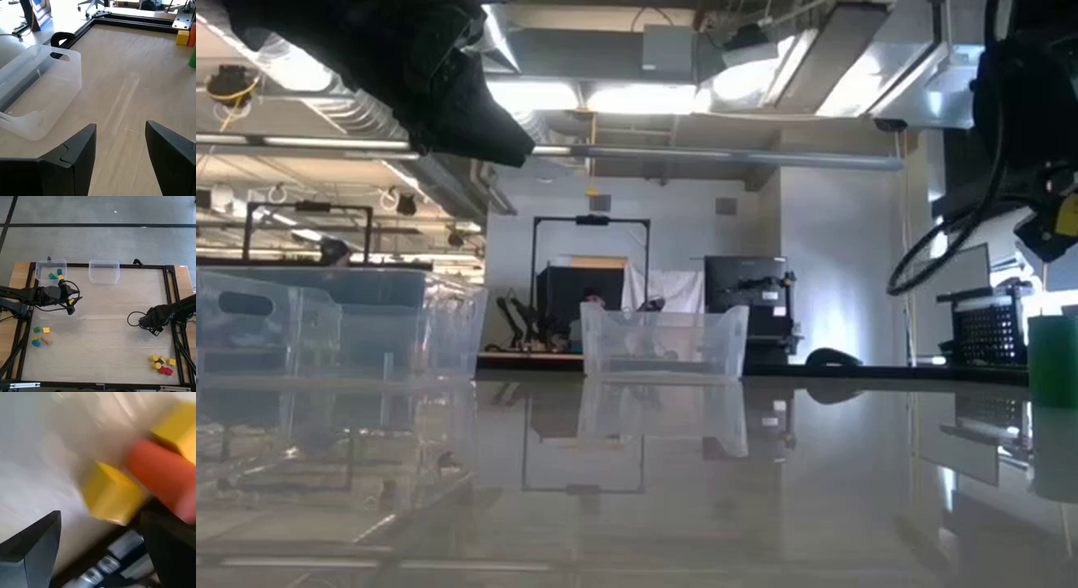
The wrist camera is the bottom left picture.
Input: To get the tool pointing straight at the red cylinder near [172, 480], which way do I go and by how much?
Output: In the wrist camera view, aligning the jaws with the red cylinder near [172, 480] takes a move of 42 mm right and 23 mm up.
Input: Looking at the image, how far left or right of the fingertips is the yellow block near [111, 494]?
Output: The left-right offset of the yellow block near [111, 494] with respect to the end effector is 8 mm right.
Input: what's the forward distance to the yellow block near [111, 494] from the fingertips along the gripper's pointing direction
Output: The approach depth from the fingertips to the yellow block near [111, 494] is about 18 mm.
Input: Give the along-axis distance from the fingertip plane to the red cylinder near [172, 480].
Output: In the gripper's forward direction, the gap from the tips to the red cylinder near [172, 480] measures 7 mm.
